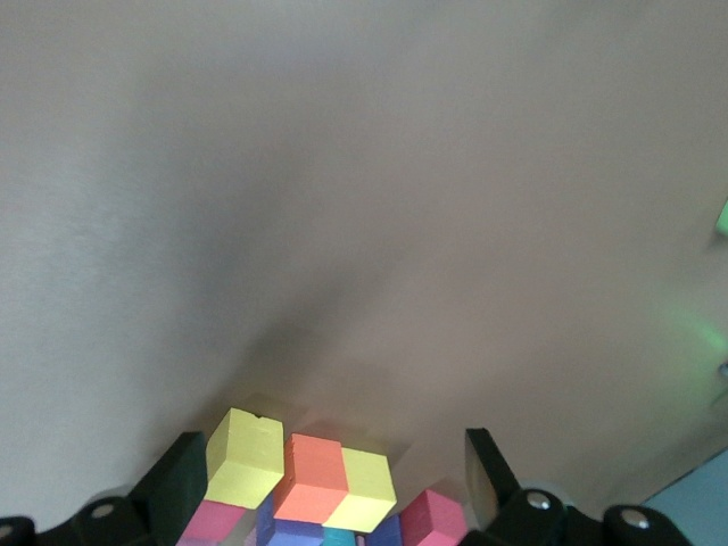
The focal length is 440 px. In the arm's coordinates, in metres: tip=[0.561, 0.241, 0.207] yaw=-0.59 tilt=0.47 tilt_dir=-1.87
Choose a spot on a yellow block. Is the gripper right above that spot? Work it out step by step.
Yellow block: pixel (246, 443)
Going straight down, the gripper lands at: (309, 206)
Error right in the picture ≈ -0.078 m
Error up in the picture ≈ -0.217 m
Picture right, in the arm's axes = (cos(yaw), sin(yaw)) = (cos(-0.59), sin(-0.59)) = (0.831, -0.556)
Picture up, in the arm's axes = (-sin(yaw), cos(yaw)) = (0.556, 0.831)
Move = error right × picture right + error up × picture up = -0.078 × (0.831, -0.556) + (-0.217) × (0.556, 0.831) = (-0.185, -0.137) m
New position = tip + move = (0.561, 0.241) + (-0.185, -0.137) = (0.376, 0.104) m
Distance to move = √((-0.185)² + (-0.137)²) = 0.230 m
Lined up (within 0.02 m)? 0.230 ≥ 0.02, so no
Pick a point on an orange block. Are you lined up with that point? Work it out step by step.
Orange block: pixel (312, 489)
Going straight down, the gripper lands at: (309, 206)
Error right in the picture ≈ -0.021 m
Error up in the picture ≈ -0.270 m
Picture right, in the arm's axes = (cos(yaw), sin(yaw)) = (cos(-0.59), sin(-0.59)) = (0.831, -0.556)
Picture up, in the arm's axes = (-sin(yaw), cos(yaw)) = (0.556, 0.831)
Move = error right × picture right + error up × picture up = -0.021 × (0.831, -0.556) + (-0.270) × (0.556, 0.831) = (-0.168, -0.213) m
New position = tip + move = (0.561, 0.241) + (-0.168, -0.213) = (0.393, 0.028) m
Distance to move = √((-0.168)² + (-0.213)²) = 0.271 m
Lined up (within 0.02 m)? 0.271 ≥ 0.02, so no
